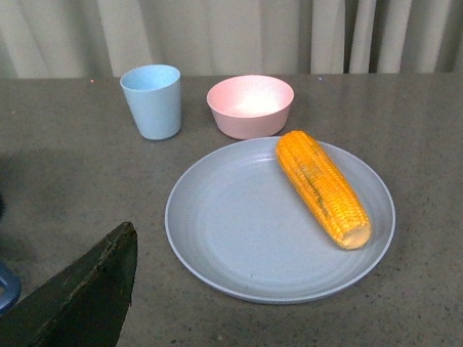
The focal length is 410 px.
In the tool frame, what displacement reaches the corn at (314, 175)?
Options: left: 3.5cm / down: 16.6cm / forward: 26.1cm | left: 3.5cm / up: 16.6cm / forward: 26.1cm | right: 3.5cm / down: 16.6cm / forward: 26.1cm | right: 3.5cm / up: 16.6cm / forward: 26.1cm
right: 3.5cm / down: 16.6cm / forward: 26.1cm

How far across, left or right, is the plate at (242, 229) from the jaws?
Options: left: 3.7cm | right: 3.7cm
left: 3.7cm

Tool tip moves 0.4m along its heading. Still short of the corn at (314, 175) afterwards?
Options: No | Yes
No

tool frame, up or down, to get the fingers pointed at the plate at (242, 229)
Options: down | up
down

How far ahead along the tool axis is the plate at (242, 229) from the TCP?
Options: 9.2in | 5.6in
9.2in

